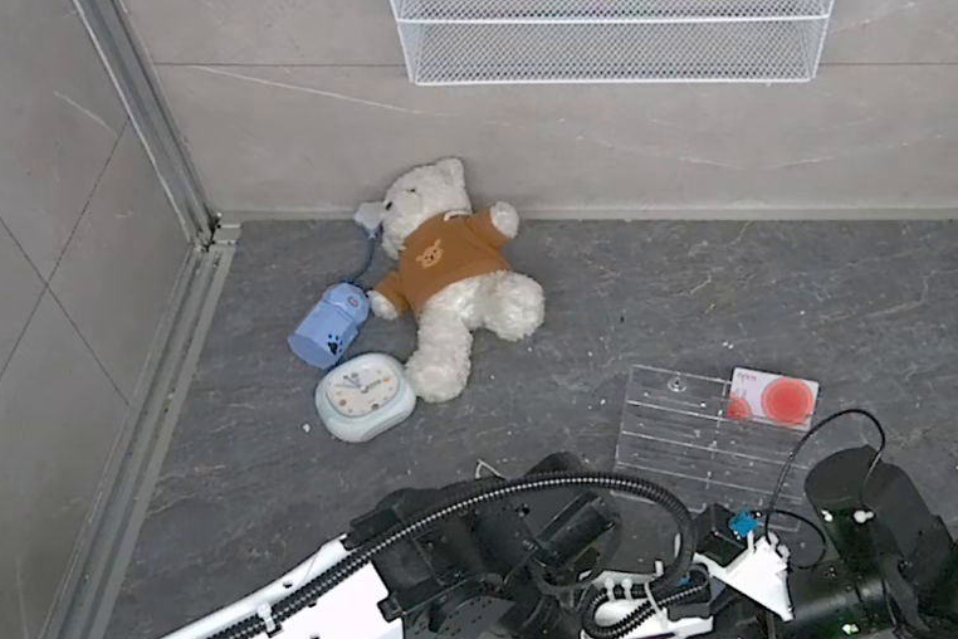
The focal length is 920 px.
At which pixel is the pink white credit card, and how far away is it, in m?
(753, 395), 0.944 m
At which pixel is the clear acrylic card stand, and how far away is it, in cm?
(677, 418), 96.9 cm
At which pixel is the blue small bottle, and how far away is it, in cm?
(324, 335), 104.6 cm
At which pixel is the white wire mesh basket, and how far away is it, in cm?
(513, 10), 90.1 cm
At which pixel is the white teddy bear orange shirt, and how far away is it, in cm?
(446, 276), 106.7 cm
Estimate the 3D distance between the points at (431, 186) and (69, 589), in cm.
58.9
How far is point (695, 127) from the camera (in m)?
1.166
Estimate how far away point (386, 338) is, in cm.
110.3
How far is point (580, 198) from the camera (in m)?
1.252
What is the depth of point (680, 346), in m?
1.104
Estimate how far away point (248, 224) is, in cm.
124.0
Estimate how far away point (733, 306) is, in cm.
114.0
